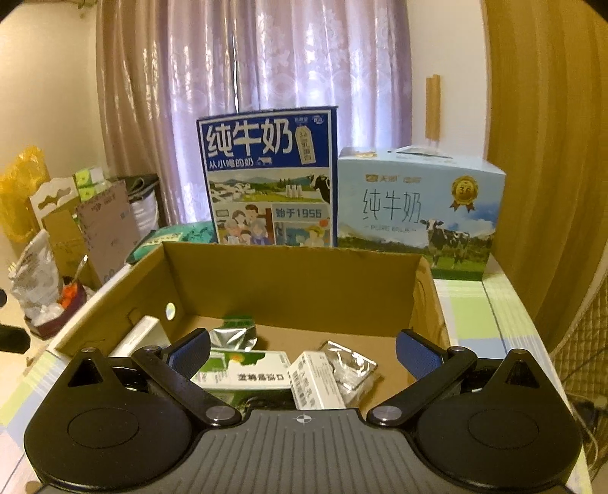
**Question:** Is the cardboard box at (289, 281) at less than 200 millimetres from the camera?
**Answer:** No

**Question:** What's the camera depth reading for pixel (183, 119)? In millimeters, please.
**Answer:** 1298 millimetres

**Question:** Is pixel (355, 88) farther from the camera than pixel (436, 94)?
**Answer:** Yes

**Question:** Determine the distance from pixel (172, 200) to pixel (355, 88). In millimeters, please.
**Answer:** 1162 millimetres

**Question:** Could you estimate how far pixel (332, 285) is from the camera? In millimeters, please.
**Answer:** 335 millimetres

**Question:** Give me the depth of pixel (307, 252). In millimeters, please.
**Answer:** 319 millimetres

